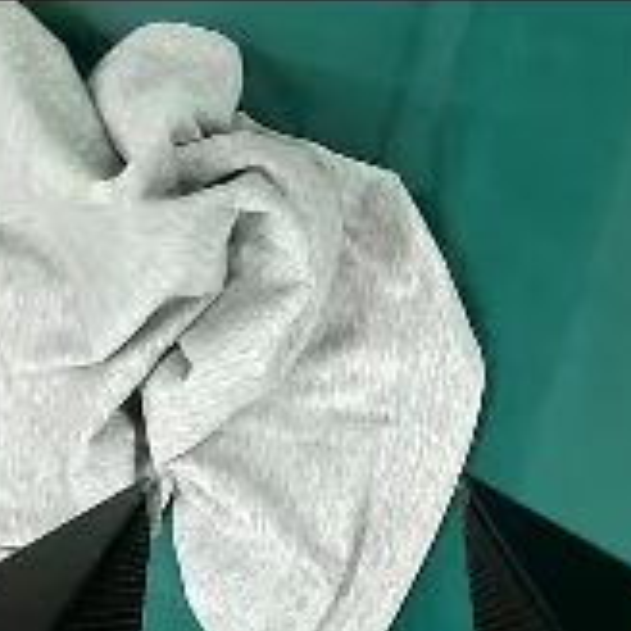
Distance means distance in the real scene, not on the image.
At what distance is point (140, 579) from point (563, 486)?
29.2 centimetres

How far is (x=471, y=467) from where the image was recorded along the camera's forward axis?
40.7 cm

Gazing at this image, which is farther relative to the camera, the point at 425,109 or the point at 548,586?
the point at 425,109

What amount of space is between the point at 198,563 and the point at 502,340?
17.5 centimetres

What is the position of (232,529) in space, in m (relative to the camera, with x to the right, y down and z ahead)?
(-0.038, 0.099, 0.401)

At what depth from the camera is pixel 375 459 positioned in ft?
1.31

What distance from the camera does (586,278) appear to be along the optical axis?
0.39 metres

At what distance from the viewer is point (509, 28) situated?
386mm

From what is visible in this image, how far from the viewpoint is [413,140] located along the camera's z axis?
0.39m

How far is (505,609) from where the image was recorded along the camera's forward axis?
0.16 meters

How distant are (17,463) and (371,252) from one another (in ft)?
0.61

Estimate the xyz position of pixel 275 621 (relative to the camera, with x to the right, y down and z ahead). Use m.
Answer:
(-0.019, 0.149, 0.421)

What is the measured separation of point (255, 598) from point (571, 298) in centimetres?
20.2

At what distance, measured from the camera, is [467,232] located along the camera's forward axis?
0.39 m

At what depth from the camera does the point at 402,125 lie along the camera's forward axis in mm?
390

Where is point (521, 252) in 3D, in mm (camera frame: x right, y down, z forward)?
(89, -27, 394)

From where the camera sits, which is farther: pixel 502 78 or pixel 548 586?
pixel 502 78

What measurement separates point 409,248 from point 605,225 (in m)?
0.09

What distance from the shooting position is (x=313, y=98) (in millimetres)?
392

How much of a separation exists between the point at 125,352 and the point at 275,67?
141 mm
